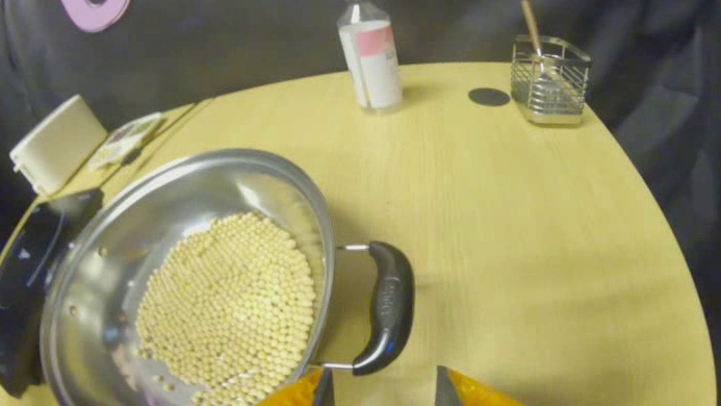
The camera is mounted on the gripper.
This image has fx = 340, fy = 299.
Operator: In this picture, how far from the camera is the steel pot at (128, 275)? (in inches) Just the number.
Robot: 10.1
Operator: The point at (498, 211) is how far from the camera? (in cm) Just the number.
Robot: 26.5
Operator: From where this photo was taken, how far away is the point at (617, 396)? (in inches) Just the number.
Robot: 5.2
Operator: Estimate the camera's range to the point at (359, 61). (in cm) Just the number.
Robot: 36.4
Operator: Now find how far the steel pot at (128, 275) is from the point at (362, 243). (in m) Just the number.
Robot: 0.228
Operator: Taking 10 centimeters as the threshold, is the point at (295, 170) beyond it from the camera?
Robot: yes
